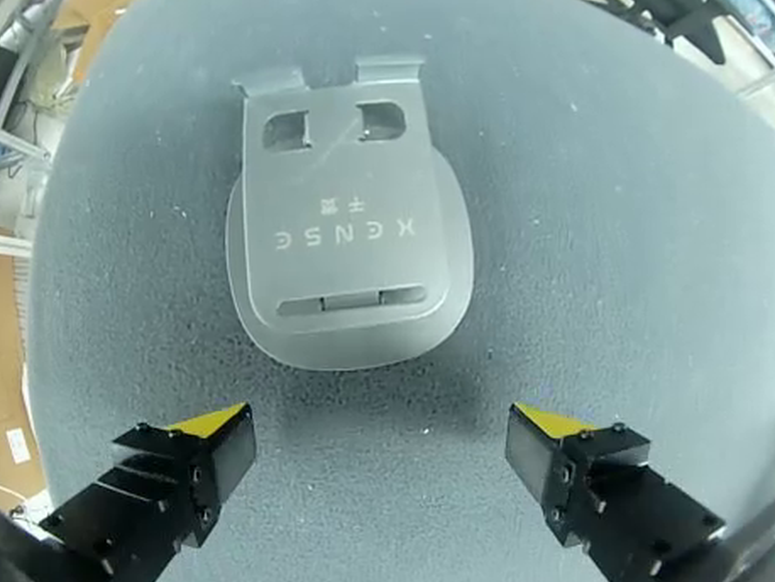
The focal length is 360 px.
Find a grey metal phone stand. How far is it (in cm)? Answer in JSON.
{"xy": [349, 232], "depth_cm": 10.0}
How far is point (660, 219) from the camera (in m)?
0.127
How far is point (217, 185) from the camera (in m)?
0.119
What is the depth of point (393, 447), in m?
0.120
